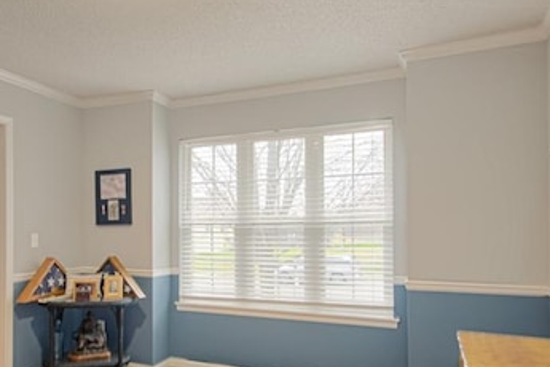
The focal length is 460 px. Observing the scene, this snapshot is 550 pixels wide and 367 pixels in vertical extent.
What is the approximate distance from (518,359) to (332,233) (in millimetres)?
2029

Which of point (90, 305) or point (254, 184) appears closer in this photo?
point (90, 305)

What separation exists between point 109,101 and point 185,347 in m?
2.35

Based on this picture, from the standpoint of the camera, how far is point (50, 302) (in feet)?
10.8

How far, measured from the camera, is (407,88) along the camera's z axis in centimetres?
338

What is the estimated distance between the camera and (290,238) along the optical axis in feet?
12.7

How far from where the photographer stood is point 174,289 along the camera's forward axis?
4125 mm

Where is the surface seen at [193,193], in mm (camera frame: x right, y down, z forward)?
(-760, 105, 4171)

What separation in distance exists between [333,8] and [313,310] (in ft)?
7.32

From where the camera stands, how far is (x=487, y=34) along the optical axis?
10.2ft

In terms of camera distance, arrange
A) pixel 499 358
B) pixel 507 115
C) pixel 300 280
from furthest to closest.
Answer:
pixel 300 280 → pixel 507 115 → pixel 499 358

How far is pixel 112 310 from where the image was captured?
3873 mm

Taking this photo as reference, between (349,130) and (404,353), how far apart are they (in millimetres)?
1745

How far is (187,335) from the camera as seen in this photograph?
13.2 ft

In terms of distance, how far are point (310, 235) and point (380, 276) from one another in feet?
2.07

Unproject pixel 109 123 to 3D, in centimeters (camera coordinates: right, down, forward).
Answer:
(-153, -54, 413)

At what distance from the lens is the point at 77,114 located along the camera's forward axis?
4172 mm

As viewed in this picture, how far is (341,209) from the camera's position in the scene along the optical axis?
147 inches

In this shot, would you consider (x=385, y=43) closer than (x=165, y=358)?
Yes

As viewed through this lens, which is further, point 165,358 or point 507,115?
point 165,358

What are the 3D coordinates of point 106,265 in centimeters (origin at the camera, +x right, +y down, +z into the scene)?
(-151, 73, 388)

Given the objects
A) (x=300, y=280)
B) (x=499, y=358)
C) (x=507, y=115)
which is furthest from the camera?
(x=300, y=280)

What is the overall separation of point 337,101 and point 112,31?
181 centimetres
